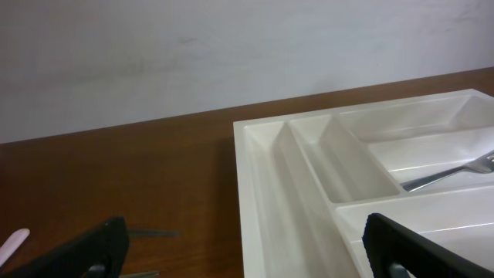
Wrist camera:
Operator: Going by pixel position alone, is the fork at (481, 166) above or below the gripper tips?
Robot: above
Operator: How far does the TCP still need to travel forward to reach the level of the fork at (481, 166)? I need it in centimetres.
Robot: 22 centimetres
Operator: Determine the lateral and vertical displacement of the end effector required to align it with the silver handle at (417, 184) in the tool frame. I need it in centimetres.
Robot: 22 centimetres right / 12 centimetres down
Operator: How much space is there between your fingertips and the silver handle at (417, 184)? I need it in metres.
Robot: 0.32 metres
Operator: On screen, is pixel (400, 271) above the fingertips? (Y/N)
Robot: N
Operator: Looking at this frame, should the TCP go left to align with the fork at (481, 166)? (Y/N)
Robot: N
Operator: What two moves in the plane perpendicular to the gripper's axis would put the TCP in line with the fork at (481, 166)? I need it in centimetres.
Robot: 32 centimetres right / 11 centimetres down
